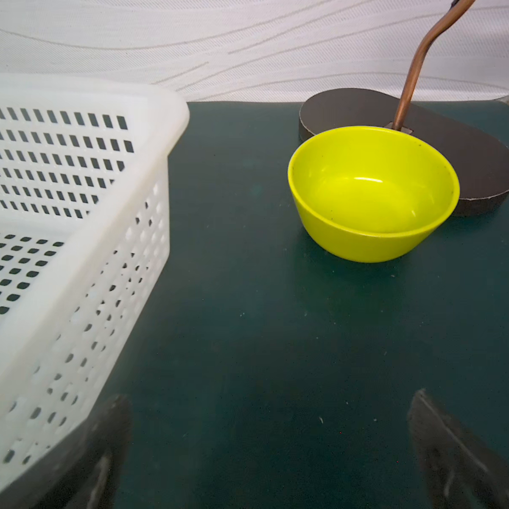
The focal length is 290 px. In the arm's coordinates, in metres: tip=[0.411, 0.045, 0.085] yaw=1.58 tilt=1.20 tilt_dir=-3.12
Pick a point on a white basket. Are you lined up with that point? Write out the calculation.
White basket: at (0, 289)
Spot straight below the gripper: (267, 455)
Gap right in the picture ≈ -0.202 m
Gap up in the picture ≈ 0.097 m
Picture right, in the arm's axes = (cos(yaw), sin(yaw)) = (cos(1.58), sin(1.58)) = (-0.009, 1.000)
Picture up, in the arm's axes = (-sin(yaw), cos(yaw)) = (-1.000, -0.009)
Move = gap right * picture right + gap up * picture up = -0.202 * (-0.009, 1.000) + 0.097 * (-1.000, -0.009) = (-0.095, -0.203) m
Target = tip + move = (0.411, 0.045) + (-0.095, -0.203) = (0.316, -0.158) m
Length of the move = sqrt((-0.095)^2 + (-0.203)^2) = 0.224 m
Lined up (within 0.02 m)? 0.224 >= 0.02, so no
